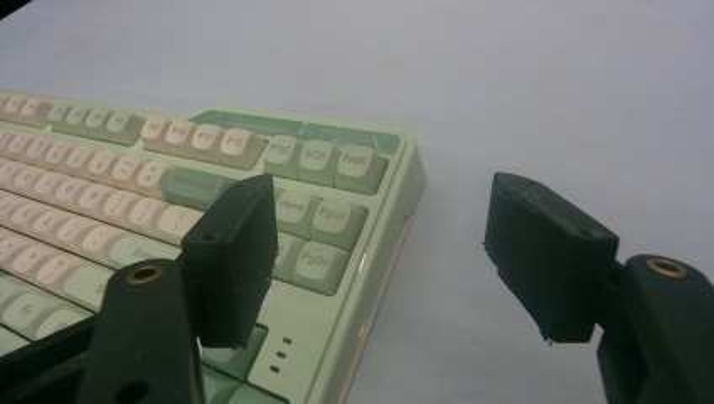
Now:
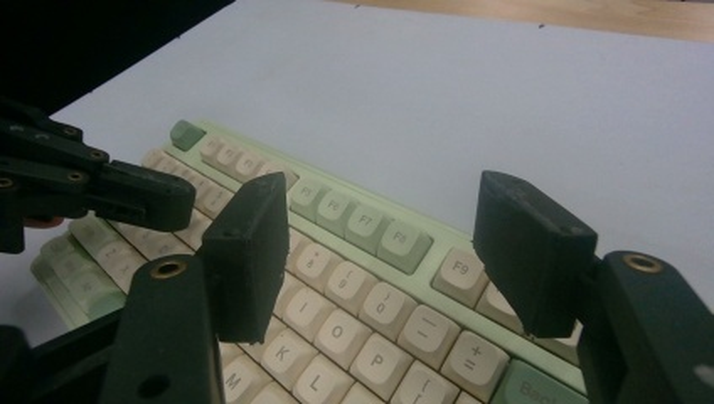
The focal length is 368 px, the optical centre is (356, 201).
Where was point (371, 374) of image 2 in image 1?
[87, 204]
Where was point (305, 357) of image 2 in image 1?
[43, 210]
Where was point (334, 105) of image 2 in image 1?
[124, 64]
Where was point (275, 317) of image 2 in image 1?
[28, 198]
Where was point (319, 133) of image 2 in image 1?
[107, 87]
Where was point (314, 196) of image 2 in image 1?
[63, 112]
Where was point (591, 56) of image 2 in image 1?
out of view
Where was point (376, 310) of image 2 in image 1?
[96, 168]
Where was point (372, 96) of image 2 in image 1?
[156, 52]
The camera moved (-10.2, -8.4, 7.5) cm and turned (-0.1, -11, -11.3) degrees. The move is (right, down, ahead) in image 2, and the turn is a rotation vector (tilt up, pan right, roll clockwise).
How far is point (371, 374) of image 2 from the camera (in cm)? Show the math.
Same point in image 1: (87, 204)
Lens distortion: small
Without the rotation = (87, 204) rotated by (0.1, 11, 11.3) degrees = (187, 162)
Shift in y = 162 − 374 = -212 px
Pixels from centre = 162 − 201 = -39 px
Depth = (focal length × move down − pixels from centre × move ahead) ÷ shift = (368 × (-8.4) − (-39) × 7.5) ÷ (-212) = (-3091.2 − (-292.5)) ÷ (-212) = -2798.7 ÷ (-212) = 13.2 cm
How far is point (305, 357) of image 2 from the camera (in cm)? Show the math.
Same point in image 1: (43, 210)
Lens distortion: small
Without the rotation = (43, 210) rotated by (0.1, 11, 11.3) degrees = (152, 161)
Shift in y = 161 − 357 = -196 px
Pixels from centre = 161 − 201 = -40 px
Depth = (focal length × move down − pixels from centre × move ahead) ÷ shift = (368 × (-8.4) − (-40) × 7.5) ÷ (-196) = (-3091.2 − (-300)) ÷ (-196) = -2791.2 ÷ (-196) = 14.2 cm
